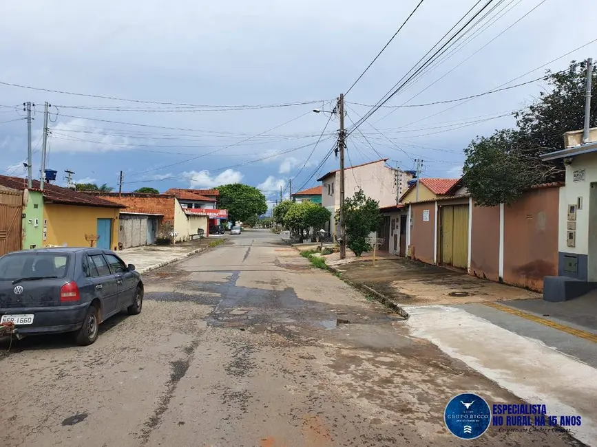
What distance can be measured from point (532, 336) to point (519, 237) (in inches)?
210

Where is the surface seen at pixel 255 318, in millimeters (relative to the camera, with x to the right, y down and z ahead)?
(-860, 1877, 8781)

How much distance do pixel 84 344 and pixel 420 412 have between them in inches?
190

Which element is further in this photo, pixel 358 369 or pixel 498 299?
pixel 498 299

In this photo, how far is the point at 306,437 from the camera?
373 centimetres

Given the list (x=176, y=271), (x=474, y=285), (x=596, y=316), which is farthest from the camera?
(x=176, y=271)

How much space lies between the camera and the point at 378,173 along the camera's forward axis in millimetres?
43188

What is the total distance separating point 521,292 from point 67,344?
1000 centimetres

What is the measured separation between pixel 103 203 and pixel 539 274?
22181mm

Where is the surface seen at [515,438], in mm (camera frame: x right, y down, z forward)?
(1889, 1874, 3857)

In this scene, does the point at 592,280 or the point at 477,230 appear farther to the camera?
the point at 477,230

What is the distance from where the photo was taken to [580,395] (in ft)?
15.5

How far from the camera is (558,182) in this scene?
10.2 m

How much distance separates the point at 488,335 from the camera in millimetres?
7371

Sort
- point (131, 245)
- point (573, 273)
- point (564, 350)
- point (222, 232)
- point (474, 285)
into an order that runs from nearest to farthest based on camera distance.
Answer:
point (564, 350) < point (573, 273) < point (474, 285) < point (131, 245) < point (222, 232)

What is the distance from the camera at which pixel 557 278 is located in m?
9.43

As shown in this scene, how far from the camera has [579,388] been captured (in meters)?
4.92

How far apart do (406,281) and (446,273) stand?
7.34 ft

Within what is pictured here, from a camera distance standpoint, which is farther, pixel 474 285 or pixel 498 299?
pixel 474 285

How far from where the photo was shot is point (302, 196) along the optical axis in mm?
66938

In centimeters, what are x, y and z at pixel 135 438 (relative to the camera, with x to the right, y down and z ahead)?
(-135, 178, 367)

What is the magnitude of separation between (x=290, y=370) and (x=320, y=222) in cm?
3653

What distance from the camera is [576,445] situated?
3742 millimetres
